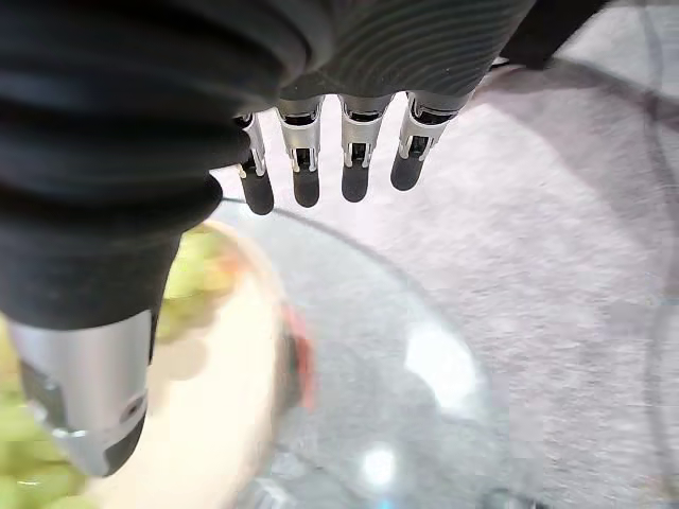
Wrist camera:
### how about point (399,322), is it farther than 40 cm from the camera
Yes

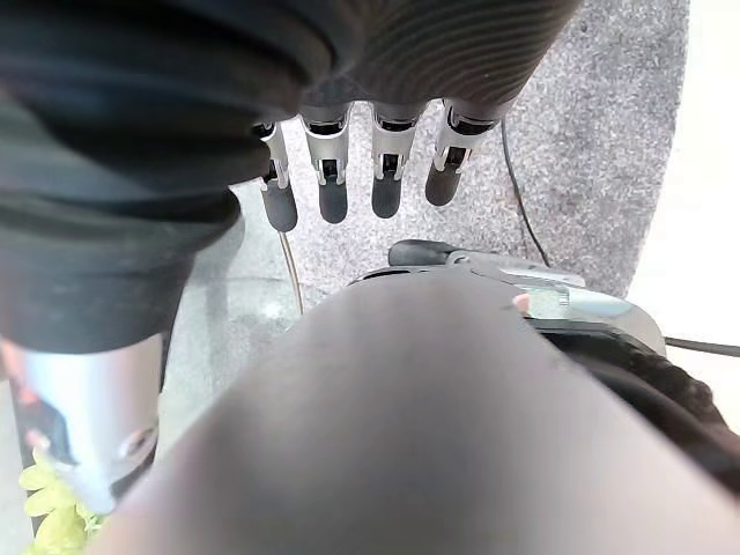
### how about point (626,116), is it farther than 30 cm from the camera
Yes

